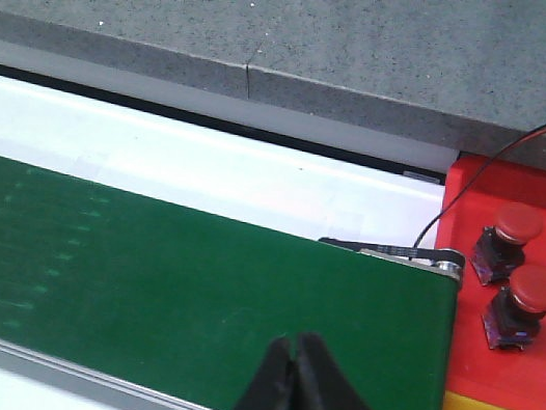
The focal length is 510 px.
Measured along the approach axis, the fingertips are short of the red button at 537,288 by 23.6 centimetres.
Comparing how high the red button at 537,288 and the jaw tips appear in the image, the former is higher.
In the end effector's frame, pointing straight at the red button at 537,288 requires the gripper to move down.
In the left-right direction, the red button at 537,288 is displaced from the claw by 17.2 centimetres right.
